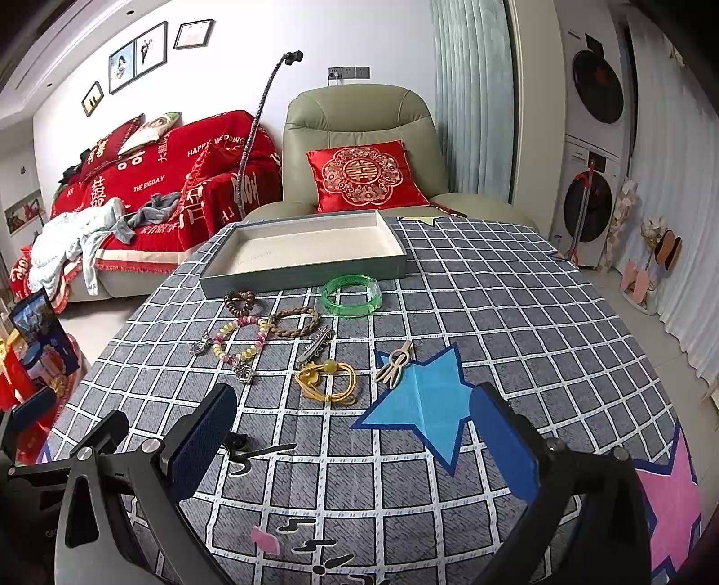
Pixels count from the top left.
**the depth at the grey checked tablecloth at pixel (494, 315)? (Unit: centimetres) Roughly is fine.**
That's 30 centimetres.

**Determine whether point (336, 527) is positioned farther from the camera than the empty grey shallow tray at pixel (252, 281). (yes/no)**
No

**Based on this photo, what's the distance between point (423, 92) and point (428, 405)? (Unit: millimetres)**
Just about 1865 millimetres.

